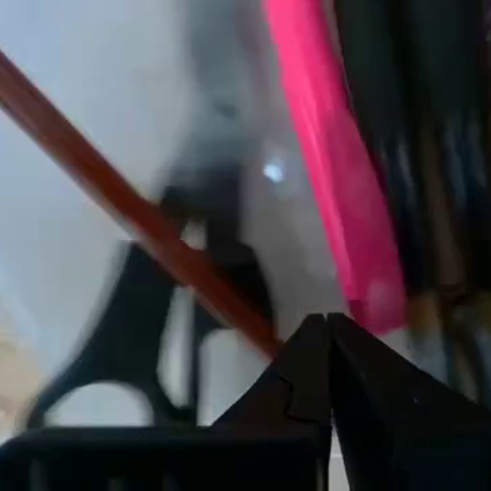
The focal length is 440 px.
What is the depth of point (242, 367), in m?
0.14
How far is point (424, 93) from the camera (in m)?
0.09
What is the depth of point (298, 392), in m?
0.07
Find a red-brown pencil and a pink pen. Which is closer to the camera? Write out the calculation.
Red-brown pencil: pixel (250, 317), depth ≈ 13.0 cm
Pink pen: pixel (334, 162), depth ≈ 9.5 cm
Comparison: 9.5 < 13.0
Closer: pink pen
